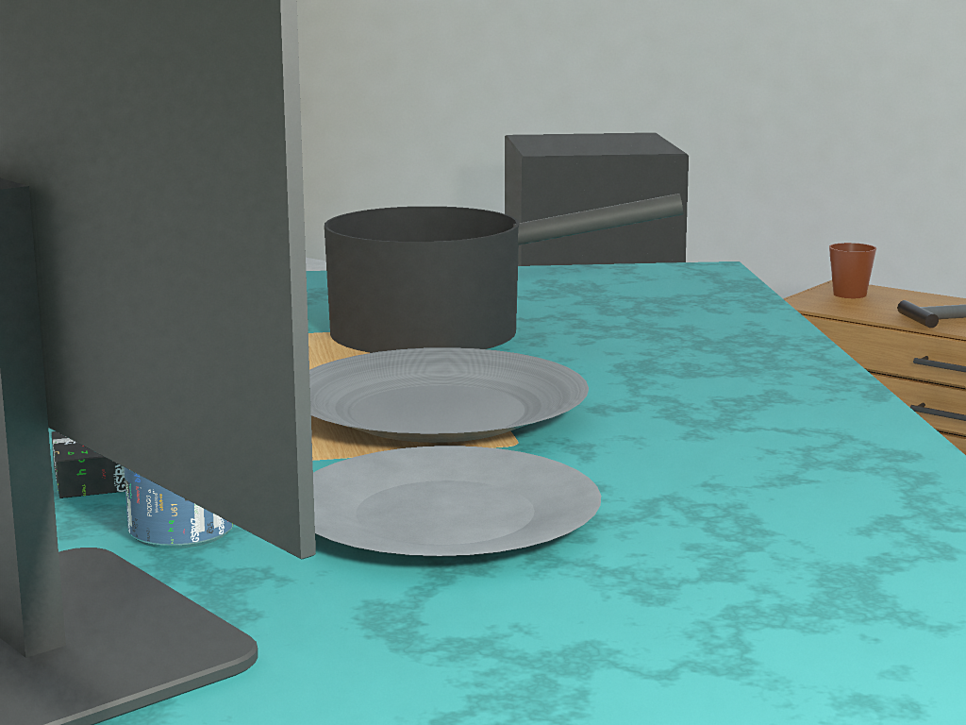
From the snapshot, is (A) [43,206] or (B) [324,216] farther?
(B) [324,216]

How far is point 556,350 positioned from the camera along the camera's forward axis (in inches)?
63.05

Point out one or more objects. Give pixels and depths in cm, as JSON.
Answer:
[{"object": "plate", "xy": [450, 500], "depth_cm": 118.1}]

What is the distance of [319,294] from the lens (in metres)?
1.845

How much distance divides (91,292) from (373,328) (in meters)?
0.760

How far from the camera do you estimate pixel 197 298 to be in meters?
0.747

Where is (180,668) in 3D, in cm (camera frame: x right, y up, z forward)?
(-17.1, -17.3, 90.6)

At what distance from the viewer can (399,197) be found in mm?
5372

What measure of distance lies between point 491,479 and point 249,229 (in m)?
0.550

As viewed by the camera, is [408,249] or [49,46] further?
[408,249]

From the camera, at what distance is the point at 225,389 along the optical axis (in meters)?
0.742

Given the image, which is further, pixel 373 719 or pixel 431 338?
pixel 431 338

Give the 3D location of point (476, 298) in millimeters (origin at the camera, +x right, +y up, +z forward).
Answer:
(-6, 63, 1583)

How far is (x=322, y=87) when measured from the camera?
17.991 feet

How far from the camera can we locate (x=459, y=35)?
5.067 metres

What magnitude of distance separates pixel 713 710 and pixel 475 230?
0.921 meters

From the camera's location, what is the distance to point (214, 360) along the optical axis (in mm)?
745

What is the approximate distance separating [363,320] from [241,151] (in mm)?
896
